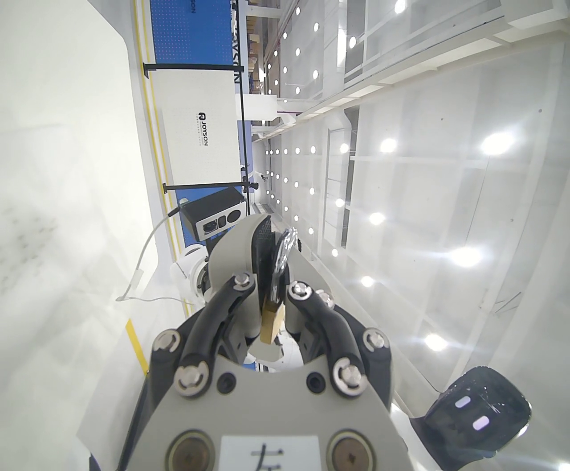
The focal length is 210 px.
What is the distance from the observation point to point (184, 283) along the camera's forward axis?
0.35 meters

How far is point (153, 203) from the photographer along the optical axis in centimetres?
257.7

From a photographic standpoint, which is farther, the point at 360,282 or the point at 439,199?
the point at 360,282

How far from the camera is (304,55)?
9.79 meters

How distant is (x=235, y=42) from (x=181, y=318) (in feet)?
12.66

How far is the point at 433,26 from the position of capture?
4824 millimetres

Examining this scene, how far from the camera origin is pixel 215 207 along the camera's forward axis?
0.745 feet

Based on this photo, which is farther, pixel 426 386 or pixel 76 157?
pixel 426 386

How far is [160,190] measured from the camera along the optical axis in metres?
2.80

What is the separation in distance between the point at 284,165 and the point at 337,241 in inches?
226.45

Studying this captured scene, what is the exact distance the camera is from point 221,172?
2.96 meters

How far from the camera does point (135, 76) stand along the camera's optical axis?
6.910ft

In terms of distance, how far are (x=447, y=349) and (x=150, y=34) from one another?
31.134 feet

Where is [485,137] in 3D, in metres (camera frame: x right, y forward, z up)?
(4.906, 4.638, 2.303)

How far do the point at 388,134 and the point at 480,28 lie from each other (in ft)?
12.37

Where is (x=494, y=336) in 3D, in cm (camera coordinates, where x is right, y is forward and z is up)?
(557.0, 500.4, -258.8)

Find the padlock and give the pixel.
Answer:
(270, 321)
